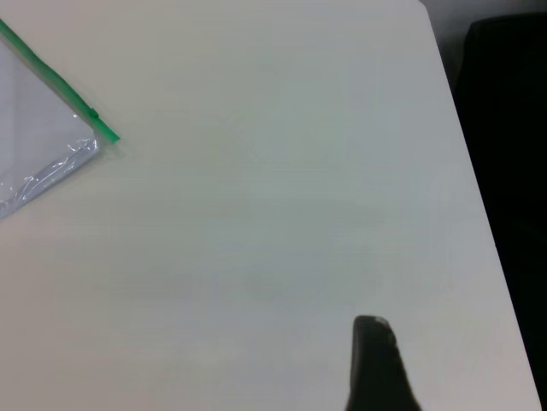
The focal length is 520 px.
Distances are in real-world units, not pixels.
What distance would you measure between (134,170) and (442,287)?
324 millimetres

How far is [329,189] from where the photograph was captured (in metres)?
0.534

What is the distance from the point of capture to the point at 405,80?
2.012 feet

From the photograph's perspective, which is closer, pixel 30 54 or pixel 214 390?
pixel 214 390

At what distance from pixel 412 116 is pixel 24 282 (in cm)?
43.3

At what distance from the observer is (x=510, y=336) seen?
0.473 metres

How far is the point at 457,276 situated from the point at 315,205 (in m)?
0.151

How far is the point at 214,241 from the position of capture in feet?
1.647

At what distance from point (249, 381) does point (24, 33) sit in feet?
1.571

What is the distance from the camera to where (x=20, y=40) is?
0.612 meters

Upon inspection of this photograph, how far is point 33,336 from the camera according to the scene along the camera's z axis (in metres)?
0.449

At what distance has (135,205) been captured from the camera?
1.696 ft

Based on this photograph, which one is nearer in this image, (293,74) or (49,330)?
(49,330)

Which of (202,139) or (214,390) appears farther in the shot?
(202,139)

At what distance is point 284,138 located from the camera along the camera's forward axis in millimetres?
563

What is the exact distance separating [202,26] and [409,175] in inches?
12.25

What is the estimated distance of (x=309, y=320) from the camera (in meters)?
0.468

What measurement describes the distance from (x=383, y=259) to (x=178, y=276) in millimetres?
195

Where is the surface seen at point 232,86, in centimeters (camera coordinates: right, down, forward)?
(-4.2, -14.2, 59.7)

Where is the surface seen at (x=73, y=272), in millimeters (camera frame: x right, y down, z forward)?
(-179, 58, 480)

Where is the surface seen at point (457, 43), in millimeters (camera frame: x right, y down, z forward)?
(282, -249, 784)
